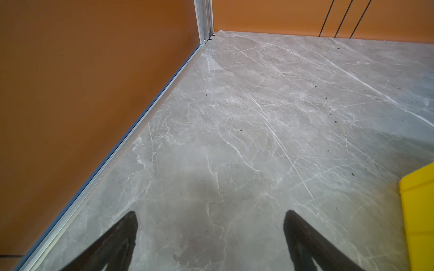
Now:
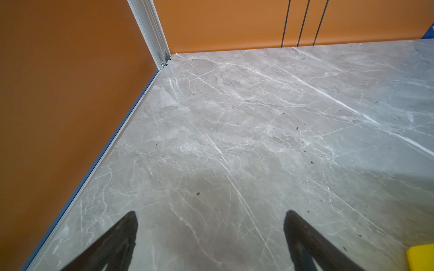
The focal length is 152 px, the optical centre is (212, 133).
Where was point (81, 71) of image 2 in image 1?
[151, 28]
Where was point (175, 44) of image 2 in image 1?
[220, 22]
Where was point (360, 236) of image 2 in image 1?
[366, 169]
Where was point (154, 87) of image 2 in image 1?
[202, 54]
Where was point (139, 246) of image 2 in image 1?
[197, 154]
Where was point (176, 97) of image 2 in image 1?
[222, 64]
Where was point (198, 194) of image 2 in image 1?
[241, 130]
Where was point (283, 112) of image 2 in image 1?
[315, 86]
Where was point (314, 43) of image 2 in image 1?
[351, 37]
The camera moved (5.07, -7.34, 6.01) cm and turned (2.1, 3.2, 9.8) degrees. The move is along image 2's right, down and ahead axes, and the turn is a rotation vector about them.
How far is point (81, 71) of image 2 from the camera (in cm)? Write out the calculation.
Same point in image 1: (151, 28)
Lens distortion: small, but non-square pixels can throw off triangulation
Estimated depth ≈ 27.5 cm
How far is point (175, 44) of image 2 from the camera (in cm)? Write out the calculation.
Same point in image 1: (220, 22)
Lens distortion: small, but non-square pixels can throw off triangulation
Estimated depth ≈ 44.7 cm
